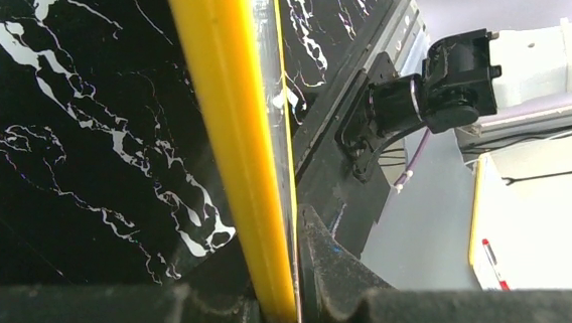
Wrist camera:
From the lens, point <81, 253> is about 0.23 meters away.
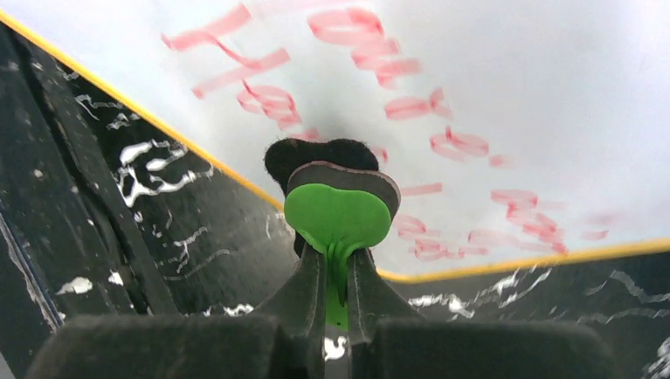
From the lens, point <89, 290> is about 0.30 meters away.
